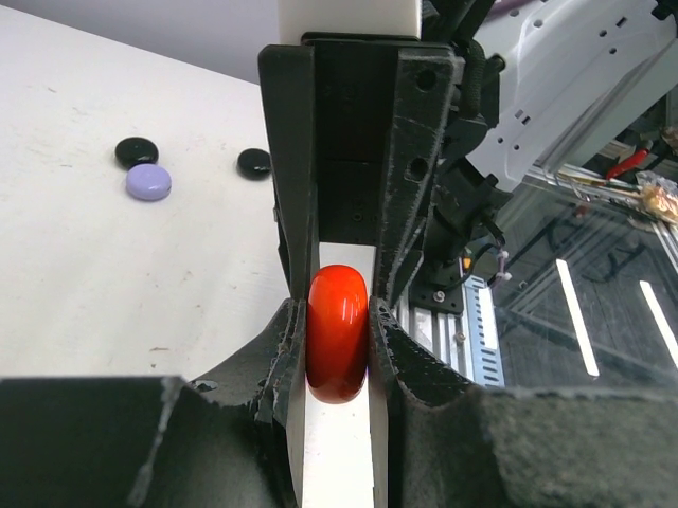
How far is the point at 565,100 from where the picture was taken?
15.18 inches

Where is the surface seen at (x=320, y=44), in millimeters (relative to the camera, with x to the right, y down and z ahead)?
(-7, -83, 161)

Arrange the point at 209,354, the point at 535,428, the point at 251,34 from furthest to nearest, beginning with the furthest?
the point at 251,34 > the point at 209,354 > the point at 535,428

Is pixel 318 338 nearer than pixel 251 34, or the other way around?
pixel 318 338

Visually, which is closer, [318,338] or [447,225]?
[318,338]

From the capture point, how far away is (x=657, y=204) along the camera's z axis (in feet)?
2.592

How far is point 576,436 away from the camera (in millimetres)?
31

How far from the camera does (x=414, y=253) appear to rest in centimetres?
20.8

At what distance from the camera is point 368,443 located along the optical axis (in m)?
0.385

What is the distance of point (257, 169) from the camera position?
0.544 meters

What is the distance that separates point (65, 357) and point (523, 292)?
53.7cm

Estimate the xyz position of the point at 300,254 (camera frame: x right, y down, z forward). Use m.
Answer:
(-0.015, -0.001, 0.164)

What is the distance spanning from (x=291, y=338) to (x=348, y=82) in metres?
0.113

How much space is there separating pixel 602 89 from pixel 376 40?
0.316 meters

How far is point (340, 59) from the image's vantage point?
0.535 feet

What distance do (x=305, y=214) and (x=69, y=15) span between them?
2.489 feet

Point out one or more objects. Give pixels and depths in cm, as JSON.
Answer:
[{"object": "white table", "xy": [96, 265], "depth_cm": 41.7}, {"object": "red case", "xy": [337, 333], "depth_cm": 12.8}, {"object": "lavender round case", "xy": [148, 182], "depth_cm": 47.7}]

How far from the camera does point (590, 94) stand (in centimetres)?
37.8
